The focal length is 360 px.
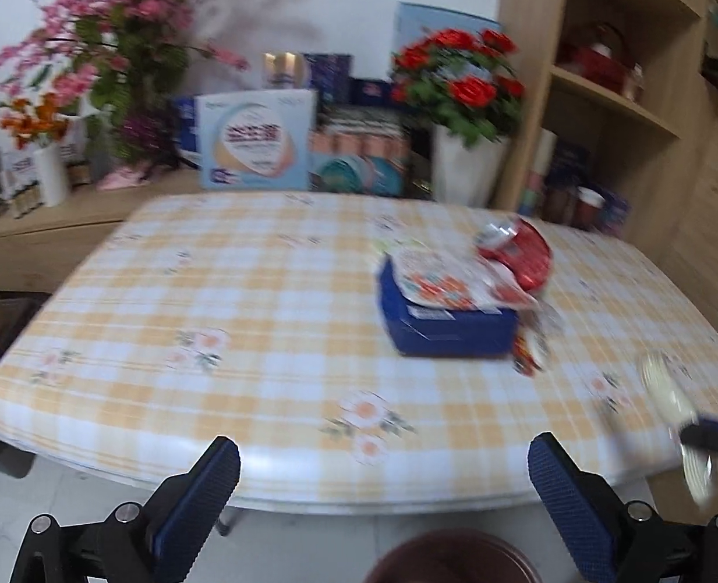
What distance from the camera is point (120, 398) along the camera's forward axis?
0.27 meters

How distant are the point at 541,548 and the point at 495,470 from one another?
59.1cm

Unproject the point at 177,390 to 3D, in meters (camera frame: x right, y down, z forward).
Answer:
(-0.168, 0.085, 0.290)

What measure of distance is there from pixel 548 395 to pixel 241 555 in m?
0.64

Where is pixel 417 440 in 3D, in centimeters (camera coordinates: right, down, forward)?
(4.7, 12.0, 27.0)

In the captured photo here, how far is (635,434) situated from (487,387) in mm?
182

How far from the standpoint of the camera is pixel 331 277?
17.93 inches

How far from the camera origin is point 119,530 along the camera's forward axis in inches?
2.07

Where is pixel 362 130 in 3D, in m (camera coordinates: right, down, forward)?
(0.004, -0.378, 0.781)

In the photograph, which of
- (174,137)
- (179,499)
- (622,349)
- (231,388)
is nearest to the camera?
(179,499)

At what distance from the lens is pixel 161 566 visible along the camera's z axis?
0.169ft

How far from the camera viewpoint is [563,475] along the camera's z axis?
76 mm

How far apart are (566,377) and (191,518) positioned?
38.5 centimetres

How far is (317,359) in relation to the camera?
0.34 metres

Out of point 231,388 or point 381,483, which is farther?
point 231,388

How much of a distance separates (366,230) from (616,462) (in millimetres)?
480

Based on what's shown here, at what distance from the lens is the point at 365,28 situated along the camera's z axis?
81.1 centimetres

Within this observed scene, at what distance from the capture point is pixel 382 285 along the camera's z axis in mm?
389

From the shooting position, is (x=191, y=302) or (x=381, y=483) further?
(x=191, y=302)

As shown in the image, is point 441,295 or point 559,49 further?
point 559,49

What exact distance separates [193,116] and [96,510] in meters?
1.04

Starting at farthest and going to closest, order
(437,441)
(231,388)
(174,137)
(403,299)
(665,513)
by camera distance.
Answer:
(174,137), (665,513), (403,299), (231,388), (437,441)

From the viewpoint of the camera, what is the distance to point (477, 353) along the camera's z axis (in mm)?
336
